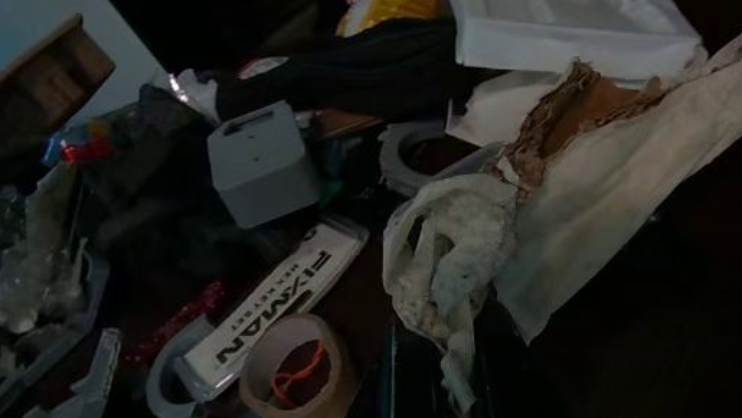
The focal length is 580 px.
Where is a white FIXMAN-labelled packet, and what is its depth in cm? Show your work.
Location: (310, 271)
Edge pixels: (188, 387), (354, 226)
Apparent size = √((354 − 188)² + (387 − 226)²) = 231 px
Actual size ≈ 11.1 cm
Depth = focal length × actual size / apparent size = 580 × 11.1 / 231 = 27.9 cm
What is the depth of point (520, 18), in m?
0.26
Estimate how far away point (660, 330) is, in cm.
19.0
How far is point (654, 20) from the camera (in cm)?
26.2
